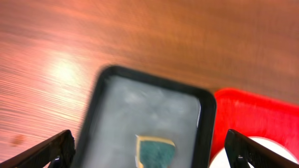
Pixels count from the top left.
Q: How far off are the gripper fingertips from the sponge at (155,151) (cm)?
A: 16.9
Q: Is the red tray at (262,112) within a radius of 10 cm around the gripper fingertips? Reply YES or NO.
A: NO
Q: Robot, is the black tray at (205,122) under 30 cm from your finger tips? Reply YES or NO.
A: YES
